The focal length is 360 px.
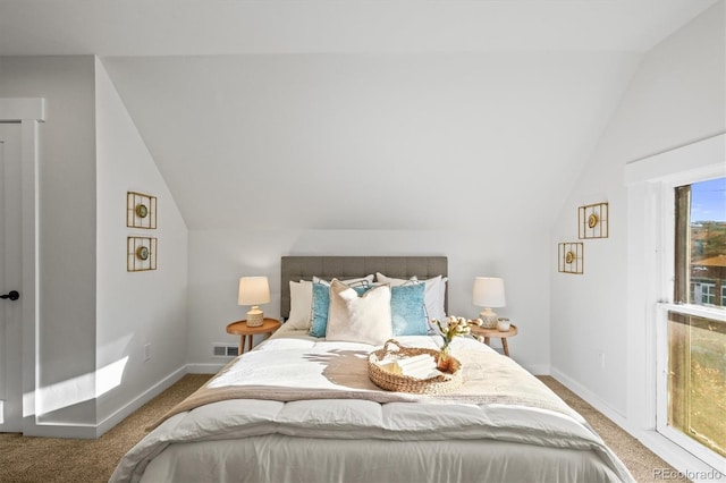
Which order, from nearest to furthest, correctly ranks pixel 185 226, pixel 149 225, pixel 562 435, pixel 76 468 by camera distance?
pixel 562 435
pixel 76 468
pixel 149 225
pixel 185 226

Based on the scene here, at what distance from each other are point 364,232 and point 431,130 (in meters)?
1.25

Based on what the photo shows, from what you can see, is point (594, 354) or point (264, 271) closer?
point (594, 354)

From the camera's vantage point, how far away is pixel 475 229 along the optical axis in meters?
3.66

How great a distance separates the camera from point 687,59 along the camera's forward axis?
82.3 inches

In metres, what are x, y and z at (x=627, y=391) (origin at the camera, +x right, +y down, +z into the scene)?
(1.84, 1.05, 2.52)

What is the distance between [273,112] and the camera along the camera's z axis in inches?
110

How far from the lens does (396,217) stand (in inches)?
140

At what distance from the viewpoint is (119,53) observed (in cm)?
243

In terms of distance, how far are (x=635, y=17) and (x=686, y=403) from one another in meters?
2.31

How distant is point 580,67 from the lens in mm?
2486

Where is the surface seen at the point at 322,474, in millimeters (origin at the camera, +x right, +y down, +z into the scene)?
(-152, 882, 1372)

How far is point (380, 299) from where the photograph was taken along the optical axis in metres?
2.71

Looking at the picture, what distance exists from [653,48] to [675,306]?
1.66m

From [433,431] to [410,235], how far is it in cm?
239

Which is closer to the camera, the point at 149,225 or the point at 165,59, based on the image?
the point at 165,59

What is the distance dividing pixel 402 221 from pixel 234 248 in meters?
1.72

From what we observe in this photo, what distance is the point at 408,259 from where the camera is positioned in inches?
141

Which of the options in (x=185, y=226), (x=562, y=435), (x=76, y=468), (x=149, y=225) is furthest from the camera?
(x=185, y=226)

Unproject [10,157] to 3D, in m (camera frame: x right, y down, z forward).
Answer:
(-2.38, -0.57, 2.45)

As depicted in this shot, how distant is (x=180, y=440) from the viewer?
1.41m

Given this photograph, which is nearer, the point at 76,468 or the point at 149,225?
the point at 76,468

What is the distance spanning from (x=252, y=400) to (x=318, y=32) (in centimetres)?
207
